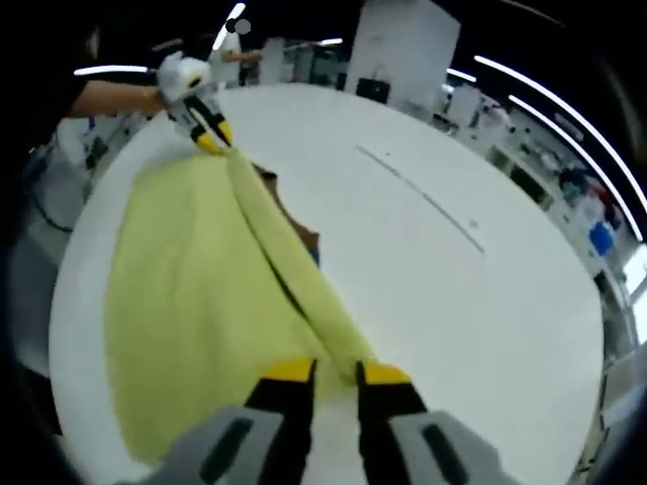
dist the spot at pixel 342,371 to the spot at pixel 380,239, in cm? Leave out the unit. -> 13.0
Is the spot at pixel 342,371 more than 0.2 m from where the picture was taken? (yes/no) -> No
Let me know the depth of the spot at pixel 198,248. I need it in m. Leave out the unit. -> 0.156
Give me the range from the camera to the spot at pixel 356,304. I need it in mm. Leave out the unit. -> 154
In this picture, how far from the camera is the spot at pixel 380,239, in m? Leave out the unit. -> 0.202
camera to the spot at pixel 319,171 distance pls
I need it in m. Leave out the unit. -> 0.273
